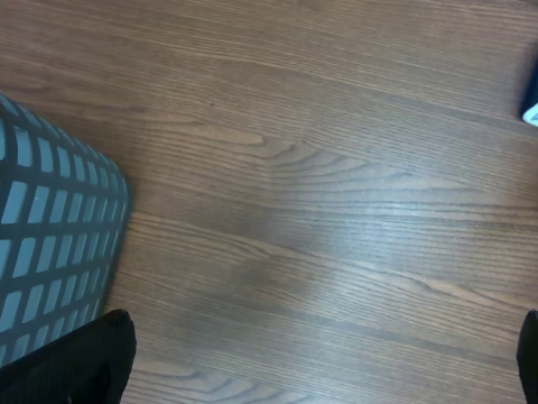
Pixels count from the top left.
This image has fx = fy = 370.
Q: How much lateral travel brings the tool tip in line with the grey gridded bin at [44, 189]?
Options: 185 mm left | 185 mm right
A: 185 mm left
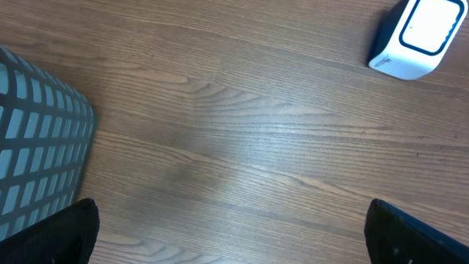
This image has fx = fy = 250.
Q: How much lateral travel brings the tool tip in line with the grey gridded bin at [35, 114]?
Options: 185 mm left | 185 mm right
A: 185 mm left
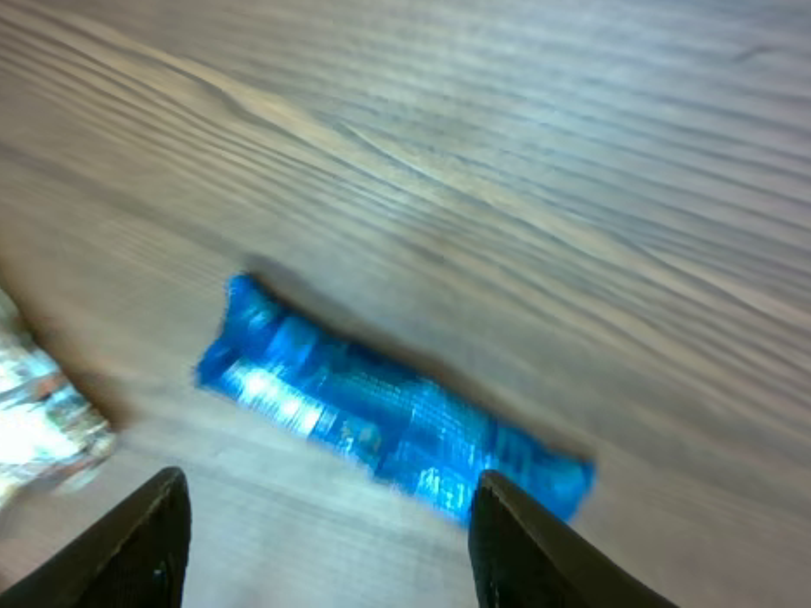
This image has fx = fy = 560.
Q: How much lateral travel brings the tool tip in line with the blue snack packet at [338, 394] (mm)?
A: 4 mm right.
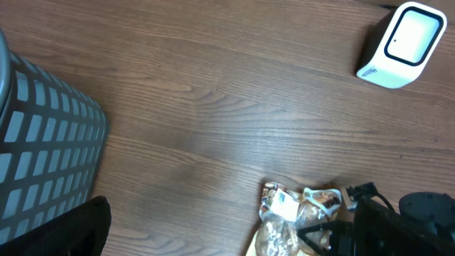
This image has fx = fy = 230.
Q: How much lateral travel brings the tool tip in line with the grey gridded bin at [54, 126]?
Options: 187 mm left | 187 mm right
A: 187 mm left
